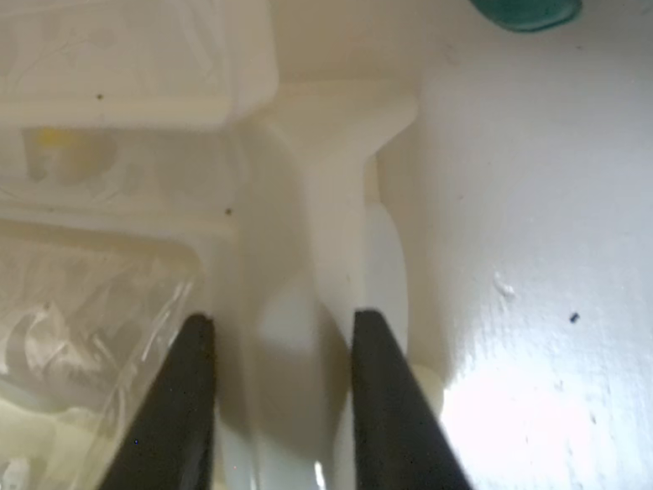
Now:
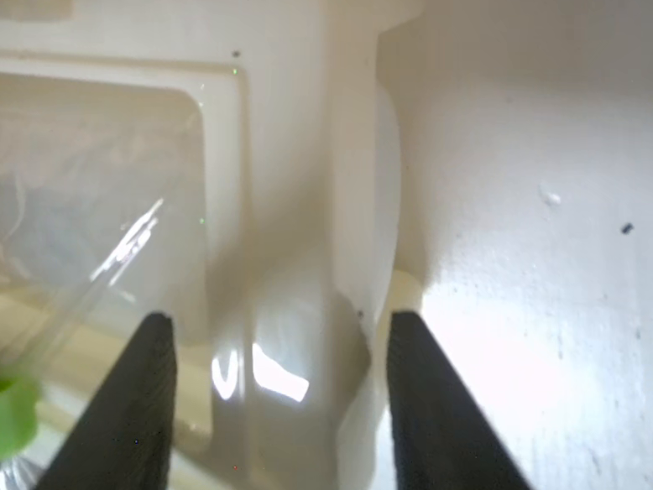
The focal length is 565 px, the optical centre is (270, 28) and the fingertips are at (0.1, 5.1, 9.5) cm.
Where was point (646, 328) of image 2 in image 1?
[601, 414]
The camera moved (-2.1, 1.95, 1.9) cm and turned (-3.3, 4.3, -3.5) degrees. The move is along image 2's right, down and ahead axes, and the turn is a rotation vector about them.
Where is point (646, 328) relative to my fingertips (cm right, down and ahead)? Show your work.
In image 1: (601, 414)
Lens distortion: small
Without the rotation = (601, 414) rotated by (3.3, -4.3, 3.5) degrees = (515, 371)
Disparity in x = 515 - 646 = -131 px
Pixels from centre = 515 - 270 = 245 px
Depth = (focal length * move right - pixels from centre * move ahead) / disparity = (565 * (-2.1) - 245 * 1.9) / (-131) = (-1186.5 - 465.5) / (-131) = -1652 / (-131) = 12.6 cm
Right of the camera ≈ 8.4 cm
Down from the camera ≈ 6.3 cm
From the fingertips = (right, down, depth) - fingertips = (8.4, 6.3, 12.6) - (0.1, 5.1, 9.5) = (8.3, 1.2, 3.1) cm
Would the fingertips close on that exact spot? no
